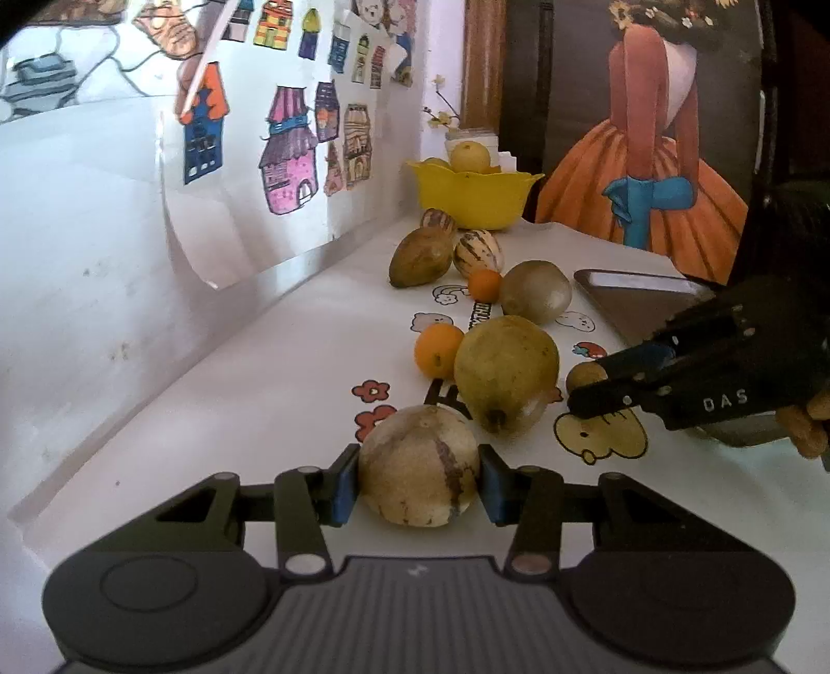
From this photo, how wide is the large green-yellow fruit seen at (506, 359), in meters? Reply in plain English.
Width-wise, the large green-yellow fruit seen at (506, 359) comes in at 0.050 m.
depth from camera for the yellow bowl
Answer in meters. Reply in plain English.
The camera depth at the yellow bowl is 0.516 m.
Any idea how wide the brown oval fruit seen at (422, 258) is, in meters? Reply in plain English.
For the brown oval fruit seen at (422, 258), the width is 0.056 m.
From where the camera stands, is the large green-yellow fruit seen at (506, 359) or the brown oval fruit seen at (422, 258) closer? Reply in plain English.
Of the large green-yellow fruit seen at (506, 359) and the brown oval fruit seen at (422, 258), the shallower in depth is the large green-yellow fruit.
